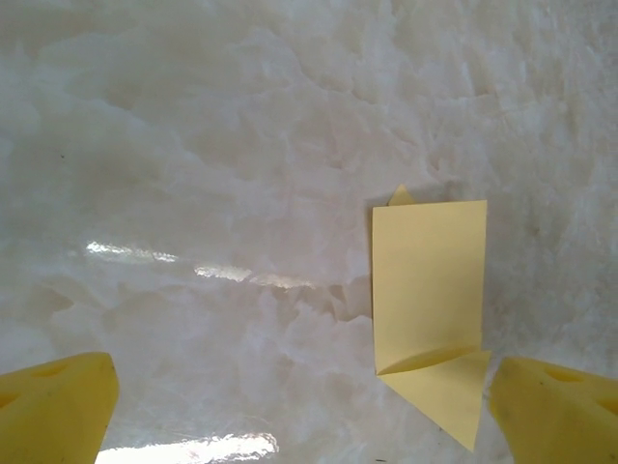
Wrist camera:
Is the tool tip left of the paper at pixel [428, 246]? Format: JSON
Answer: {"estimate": true}
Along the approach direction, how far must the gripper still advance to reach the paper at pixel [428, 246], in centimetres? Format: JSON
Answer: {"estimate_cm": 14.8}
